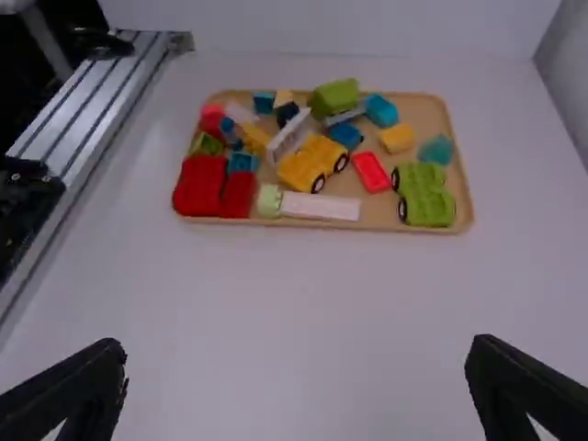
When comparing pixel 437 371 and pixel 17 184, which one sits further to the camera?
pixel 17 184

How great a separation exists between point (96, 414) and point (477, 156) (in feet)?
1.764

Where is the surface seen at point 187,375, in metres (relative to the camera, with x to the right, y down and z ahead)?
(-0.104, 0.145, 0.346)

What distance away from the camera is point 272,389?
13.26 inches

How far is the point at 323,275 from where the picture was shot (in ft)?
1.326

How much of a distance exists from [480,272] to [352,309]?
15.2 cm

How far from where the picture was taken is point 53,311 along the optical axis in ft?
1.275

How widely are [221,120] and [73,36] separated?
1.199ft

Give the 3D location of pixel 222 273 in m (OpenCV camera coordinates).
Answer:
(-0.082, 0.055, 0.410)

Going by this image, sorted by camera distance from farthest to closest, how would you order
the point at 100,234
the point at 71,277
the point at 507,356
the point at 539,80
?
the point at 539,80
the point at 100,234
the point at 71,277
the point at 507,356

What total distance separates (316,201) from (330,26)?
37.6 centimetres

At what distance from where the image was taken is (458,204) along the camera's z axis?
451 mm

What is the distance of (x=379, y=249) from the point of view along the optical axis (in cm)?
42.1

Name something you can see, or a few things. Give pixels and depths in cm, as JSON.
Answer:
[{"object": "green block", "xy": [334, 96], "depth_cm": 50.1}]

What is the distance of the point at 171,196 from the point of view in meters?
0.481

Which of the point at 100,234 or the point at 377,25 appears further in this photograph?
the point at 377,25

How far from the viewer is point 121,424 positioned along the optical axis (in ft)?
1.060

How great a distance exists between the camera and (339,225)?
0.433 meters
